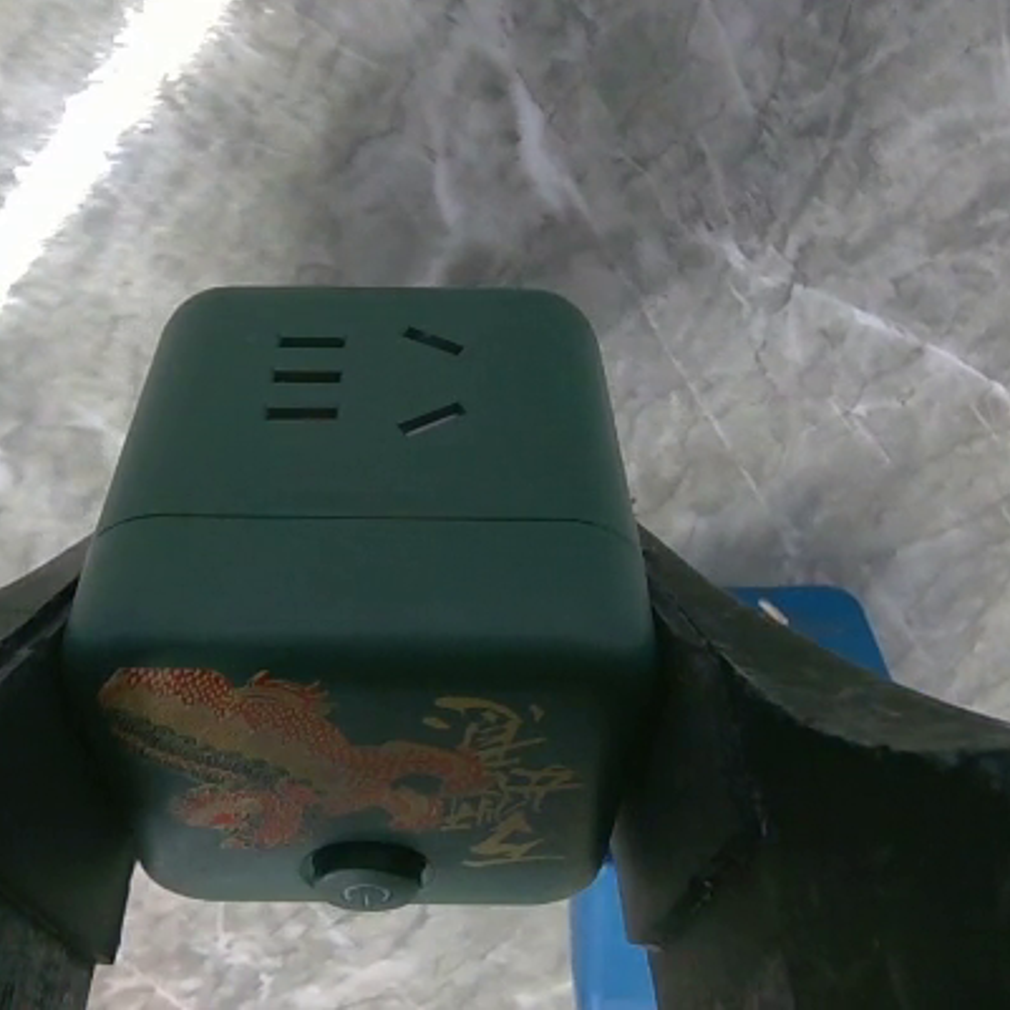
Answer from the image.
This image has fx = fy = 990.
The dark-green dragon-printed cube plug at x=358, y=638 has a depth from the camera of 3.5 inches.
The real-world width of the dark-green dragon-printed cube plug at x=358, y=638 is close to 2.1 inches.
